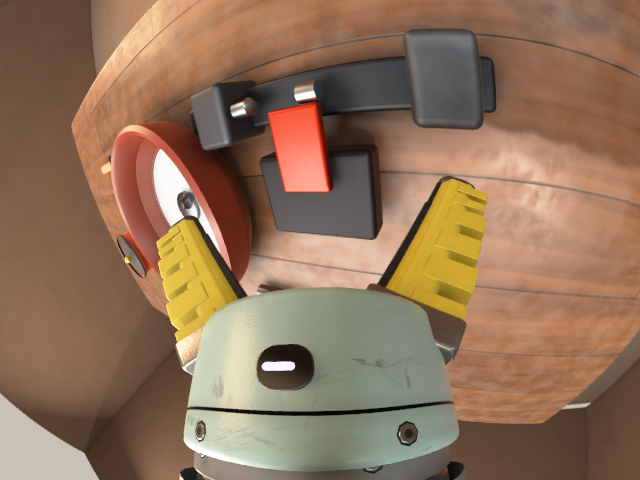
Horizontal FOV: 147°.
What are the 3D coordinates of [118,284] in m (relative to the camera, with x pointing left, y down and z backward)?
(2.332, 0.515, -2.191)

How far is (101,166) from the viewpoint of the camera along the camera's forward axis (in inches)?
22.33

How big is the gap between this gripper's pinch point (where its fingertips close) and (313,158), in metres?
0.103

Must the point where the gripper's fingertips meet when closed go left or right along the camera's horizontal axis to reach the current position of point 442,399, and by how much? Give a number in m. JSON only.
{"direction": "right", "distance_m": 0.025}

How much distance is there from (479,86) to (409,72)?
46 mm

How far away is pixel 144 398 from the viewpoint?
2.171 meters

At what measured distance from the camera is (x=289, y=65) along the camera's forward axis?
0.729 ft

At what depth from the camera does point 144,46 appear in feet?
0.881

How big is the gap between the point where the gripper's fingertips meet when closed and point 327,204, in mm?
123

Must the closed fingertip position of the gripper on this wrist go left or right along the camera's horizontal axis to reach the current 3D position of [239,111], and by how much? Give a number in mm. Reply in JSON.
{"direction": "left", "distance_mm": 77}

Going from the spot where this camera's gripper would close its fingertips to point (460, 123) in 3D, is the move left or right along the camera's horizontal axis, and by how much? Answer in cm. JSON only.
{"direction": "right", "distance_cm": 9.1}

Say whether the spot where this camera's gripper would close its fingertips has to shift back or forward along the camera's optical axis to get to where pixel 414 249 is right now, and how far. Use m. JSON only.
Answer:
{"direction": "back", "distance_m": 0.045}

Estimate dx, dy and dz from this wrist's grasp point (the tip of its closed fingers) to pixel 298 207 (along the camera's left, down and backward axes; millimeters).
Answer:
(21, -23, -137)

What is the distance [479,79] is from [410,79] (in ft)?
0.148

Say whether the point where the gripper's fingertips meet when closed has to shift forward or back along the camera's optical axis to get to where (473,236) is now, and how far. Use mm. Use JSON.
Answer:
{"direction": "back", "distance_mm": 43}

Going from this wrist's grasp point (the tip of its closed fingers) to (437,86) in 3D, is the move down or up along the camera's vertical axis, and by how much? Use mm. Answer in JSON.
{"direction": "up", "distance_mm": 85}

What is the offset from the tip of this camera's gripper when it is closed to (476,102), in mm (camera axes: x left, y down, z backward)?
(-98, -75, 2)

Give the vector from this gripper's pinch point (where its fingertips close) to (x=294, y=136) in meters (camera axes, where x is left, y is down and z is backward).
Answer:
(0.020, -0.078, -0.080)

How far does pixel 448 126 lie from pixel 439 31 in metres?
0.064

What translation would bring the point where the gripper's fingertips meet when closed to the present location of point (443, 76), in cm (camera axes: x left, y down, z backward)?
(-7.7, -9.0, 0.2)
